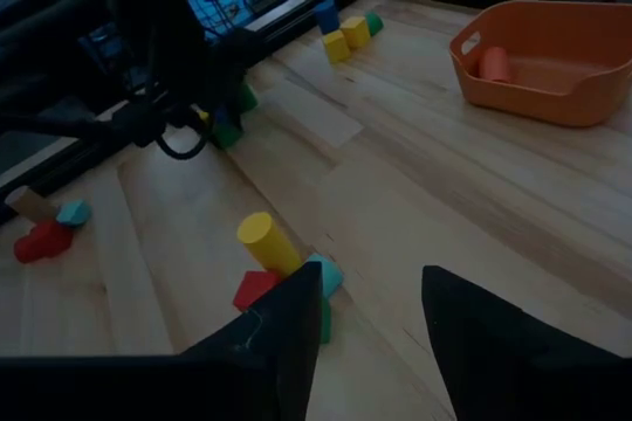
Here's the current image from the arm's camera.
<question>From the camera's view, to which side is the red cube at (260, 281) displaced from the gripper, right or left?</question>
<answer>left</answer>
<question>On which side of the red cube at (260, 281), right or left as the camera sees it, should a brace go so it doesn't tip when the gripper pulls it sideways?</question>
<answer>right</answer>
